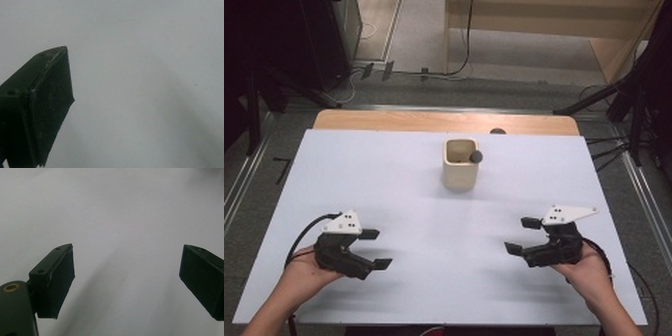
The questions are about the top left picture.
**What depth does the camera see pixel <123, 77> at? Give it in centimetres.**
About 18.0 cm

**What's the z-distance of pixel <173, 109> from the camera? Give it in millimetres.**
About 156 mm

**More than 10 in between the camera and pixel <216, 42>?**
No

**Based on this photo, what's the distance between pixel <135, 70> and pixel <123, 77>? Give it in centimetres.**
About 1.0 cm

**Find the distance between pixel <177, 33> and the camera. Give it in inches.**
About 7.3 in

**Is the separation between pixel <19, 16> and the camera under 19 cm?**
No

